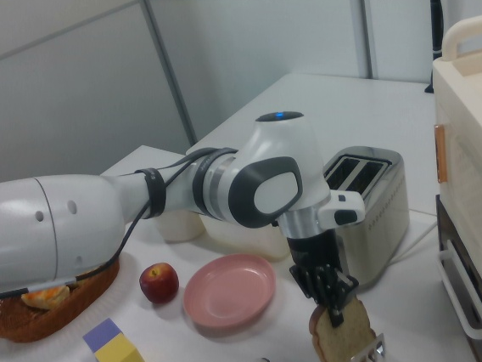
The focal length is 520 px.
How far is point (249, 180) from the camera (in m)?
0.641
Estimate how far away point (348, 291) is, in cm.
75.7
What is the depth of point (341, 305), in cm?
77.9
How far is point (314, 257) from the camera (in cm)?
75.3
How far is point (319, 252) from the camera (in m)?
0.751
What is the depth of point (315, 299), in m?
0.827
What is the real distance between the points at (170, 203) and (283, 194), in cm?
16.0
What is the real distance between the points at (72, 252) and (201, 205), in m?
0.227
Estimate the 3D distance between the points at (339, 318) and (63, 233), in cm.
47.8
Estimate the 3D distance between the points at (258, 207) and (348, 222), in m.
0.157
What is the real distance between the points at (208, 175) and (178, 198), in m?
0.064
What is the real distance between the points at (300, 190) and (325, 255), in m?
0.122
